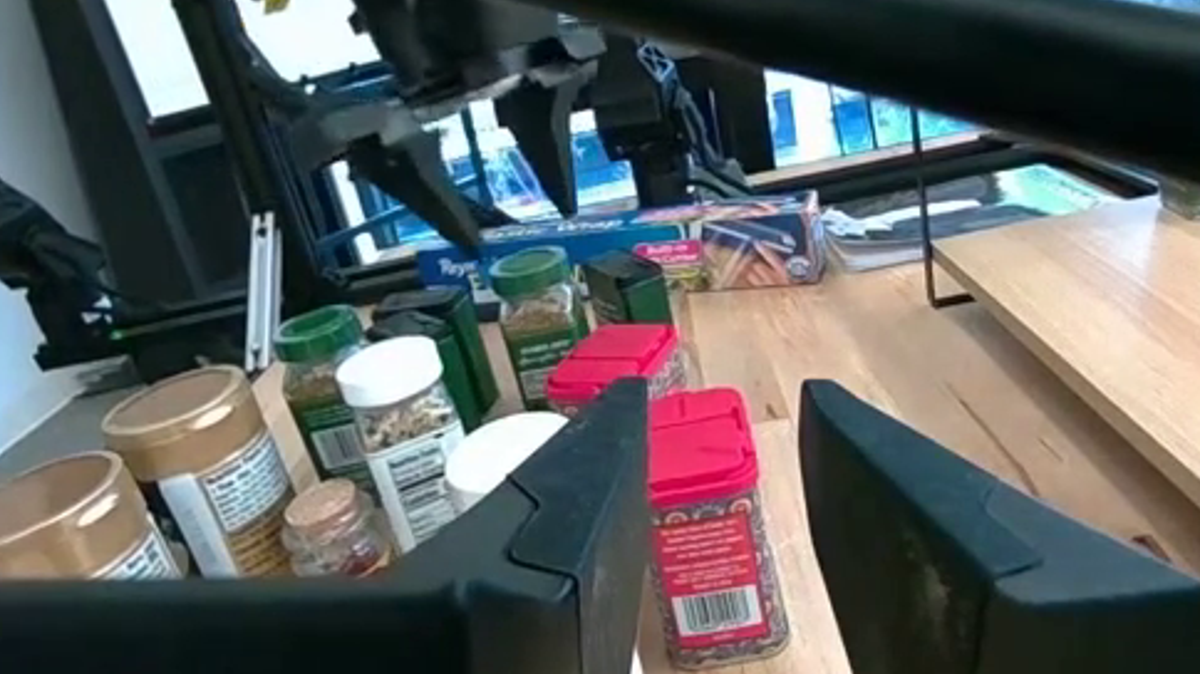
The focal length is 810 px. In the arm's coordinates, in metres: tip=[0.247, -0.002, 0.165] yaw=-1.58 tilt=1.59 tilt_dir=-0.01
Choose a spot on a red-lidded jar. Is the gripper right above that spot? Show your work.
Red-lidded jar: at (717, 583)
Where the gripper would land: below the image
Offset right in the image ≈ -0.013 m
Offset up in the image ≈ 0.133 m
Image right, in the arm's axes = (cos(yaw), sin(yaw)) = (cos(-1.58), sin(-1.58)) = (-0.009, -1.000)
Image up, in the arm's axes = (-sin(yaw), cos(yaw)) = (1.000, -0.009)
Move = offset right × image right + offset up × image up = -0.013 × (-0.009, -1.000) + 0.133 × (1.000, -0.009) = (0.133, 0.012) m
Goal = tip + move = (0.247, -0.002) + (0.133, 0.012) = (0.380, 0.010) m
Distance to move = √(0.133² + 0.012²) = 0.134 m
Lined up (within 0.02 m)? 0.134 ≥ 0.02, so no
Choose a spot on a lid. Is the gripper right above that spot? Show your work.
Lid: at (392, 370)
Where the gripper would land: below the image
Offset right in the image ≈ -0.138 m
Offset up in the image ≈ 0.213 m
Image right, in the arm's axes = (cos(yaw), sin(yaw)) = (cos(-1.58), sin(-1.58)) = (-0.009, -1.000)
Image up, in the arm's axes = (-sin(yaw), cos(yaw)) = (1.000, -0.009)
Move = offset right × image right + offset up × image up = -0.138 × (-0.009, -1.000) + 0.213 × (1.000, -0.009) = (0.214, 0.136) m
Goal = tip + move = (0.247, -0.002) + (0.214, 0.136) = (0.461, 0.134) m
Distance to move = √(0.214² + 0.136²) = 0.254 m
Lined up (within 0.02 m)? 0.254 ≥ 0.02, so no
